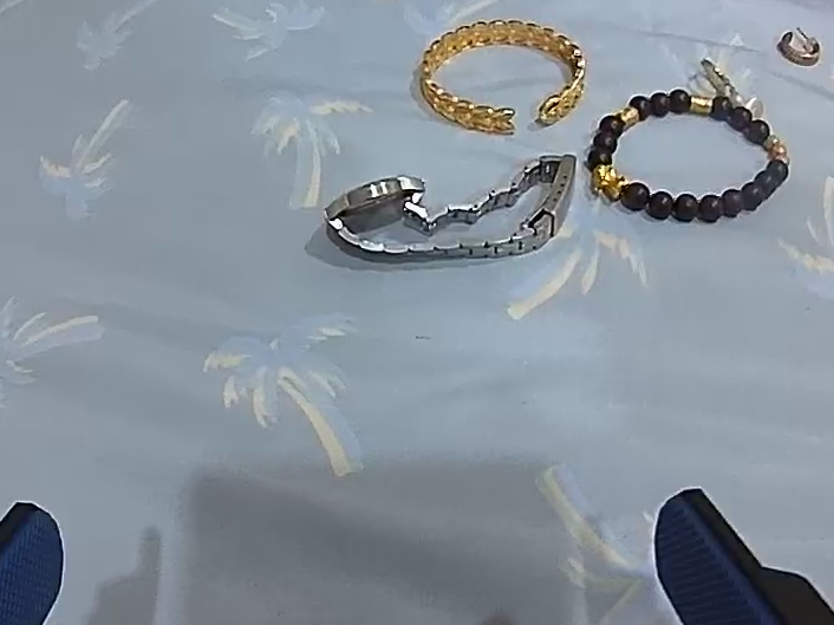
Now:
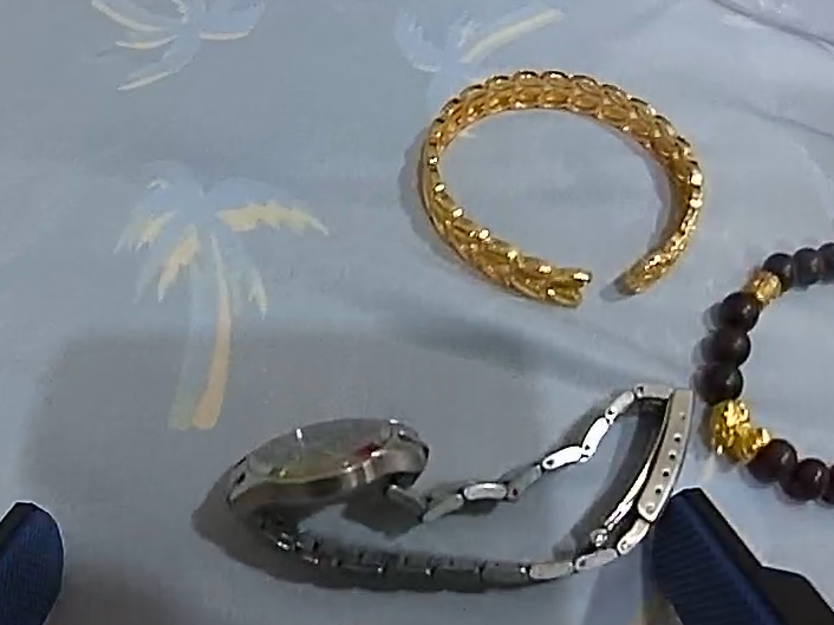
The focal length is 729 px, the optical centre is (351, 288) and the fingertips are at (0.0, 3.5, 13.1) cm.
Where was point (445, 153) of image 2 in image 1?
[436, 70]
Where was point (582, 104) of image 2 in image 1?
[516, 38]
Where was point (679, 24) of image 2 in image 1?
out of view
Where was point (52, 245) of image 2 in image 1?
[211, 137]
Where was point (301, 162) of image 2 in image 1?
[353, 84]
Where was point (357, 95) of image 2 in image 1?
[383, 50]
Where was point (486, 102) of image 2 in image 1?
[458, 43]
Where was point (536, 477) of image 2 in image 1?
[491, 204]
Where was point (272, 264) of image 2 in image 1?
[341, 129]
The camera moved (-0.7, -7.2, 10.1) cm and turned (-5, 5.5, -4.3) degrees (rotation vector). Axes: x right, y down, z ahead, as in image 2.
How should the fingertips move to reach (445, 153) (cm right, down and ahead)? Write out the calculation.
Match in image 1: (436, 70)
Lens distortion: small
Without the rotation = (436, 70) rotated by (5, -5.5, 4.3) degrees = (386, 5)
Shift in y = 5 - 153 = -148 px
Pixels from centre = 5 - 288 = -283 px
Depth = (focal length * move down - pixels from centre * move ahead) / shift = (729 * (-7.2) - (-283) * 10.1) / (-148) = (-5248.8 - (-2858.3)) / (-148) = -2390.5 / (-148) = 16.2 cm
Right of the camera = (x - centre x) * depth / focal length = (445 - 351) * 16.2 / 729 = 2.1 cm
Down from the camera = (y - centre y) * depth / focal length = (153 - 288) * 16.2 / 729 = -3.0 cm
From the fingertips = (right, down, depth) - fingertips = (2.1, -3.0, 16.2) - (0.0, 3.5, 13.1) = (2.1, -6.5, 3.1) cm
Is that point where the fingertips would close? no
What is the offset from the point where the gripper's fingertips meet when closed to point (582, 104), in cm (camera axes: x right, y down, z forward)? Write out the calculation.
Match in image 1: (516, 38)
Lens distortion: too large to triangulate
Depth ≈ 15.9 cm
Right of the camera ≈ 5.3 cm
Down from the camera ≈ -4.3 cm
From the fingertips = (right, down, depth) - fingertips = (5.3, -4.3, 15.9) - (0.0, 3.5, 13.1) = (5.3, -7.8, 2.8) cm
Is that point where the fingertips would close? no
